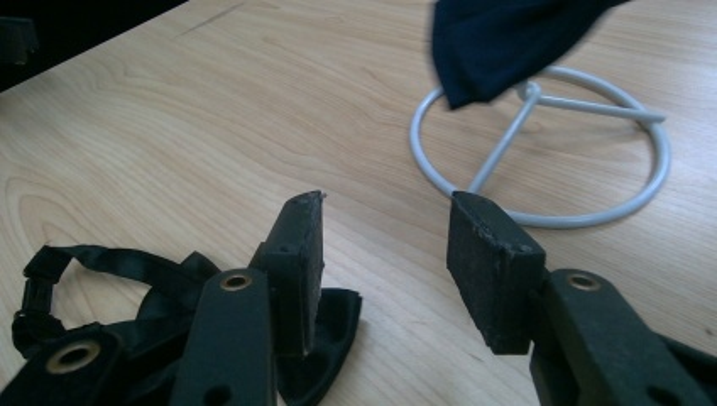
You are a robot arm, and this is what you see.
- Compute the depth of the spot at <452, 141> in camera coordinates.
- 218 mm.
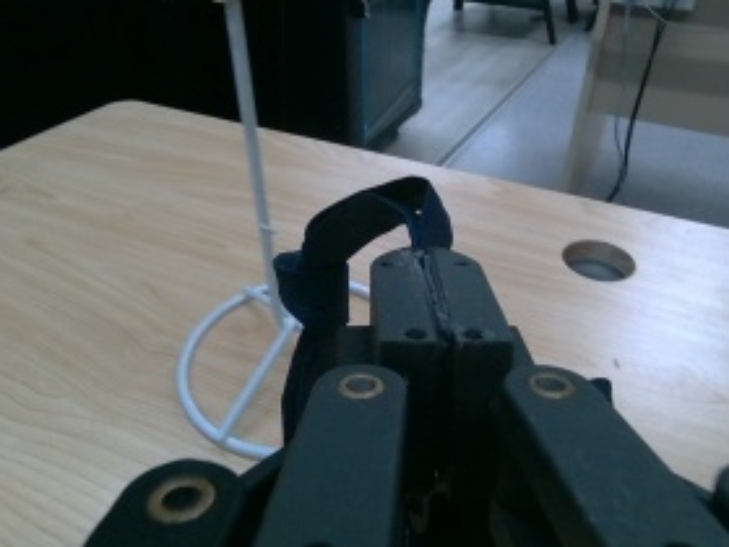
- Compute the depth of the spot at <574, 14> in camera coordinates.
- 3445 mm.
